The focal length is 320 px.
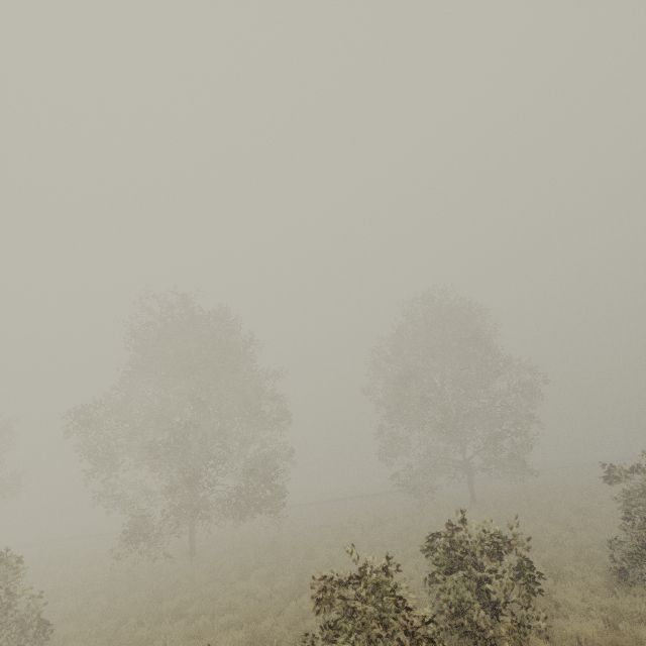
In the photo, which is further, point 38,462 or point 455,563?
point 38,462

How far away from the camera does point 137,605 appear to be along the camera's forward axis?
13781mm

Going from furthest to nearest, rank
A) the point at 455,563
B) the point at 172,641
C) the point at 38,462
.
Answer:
the point at 38,462
the point at 172,641
the point at 455,563

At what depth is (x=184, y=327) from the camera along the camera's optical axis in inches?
1001

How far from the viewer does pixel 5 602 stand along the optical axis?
30.1ft

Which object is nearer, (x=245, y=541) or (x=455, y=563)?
(x=455, y=563)

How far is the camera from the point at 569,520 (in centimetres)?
1775

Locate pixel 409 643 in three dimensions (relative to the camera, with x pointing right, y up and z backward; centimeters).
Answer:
(164, -610, -615)

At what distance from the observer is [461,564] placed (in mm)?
7711

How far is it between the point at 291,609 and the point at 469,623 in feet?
20.8

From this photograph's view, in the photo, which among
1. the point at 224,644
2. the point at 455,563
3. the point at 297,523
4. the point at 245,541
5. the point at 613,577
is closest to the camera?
the point at 455,563

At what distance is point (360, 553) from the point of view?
17.3 meters

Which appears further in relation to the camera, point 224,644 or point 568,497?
point 568,497

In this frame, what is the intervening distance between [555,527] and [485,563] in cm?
545

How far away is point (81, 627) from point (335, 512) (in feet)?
77.7

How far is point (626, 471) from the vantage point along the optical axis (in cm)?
1245

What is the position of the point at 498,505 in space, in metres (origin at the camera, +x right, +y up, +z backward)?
(13.57, -14.12, -25.03)

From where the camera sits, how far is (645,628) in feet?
26.9

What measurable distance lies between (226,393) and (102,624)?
45.8ft

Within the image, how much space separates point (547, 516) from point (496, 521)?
290cm

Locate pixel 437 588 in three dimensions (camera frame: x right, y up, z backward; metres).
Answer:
(2.66, -6.19, -7.51)
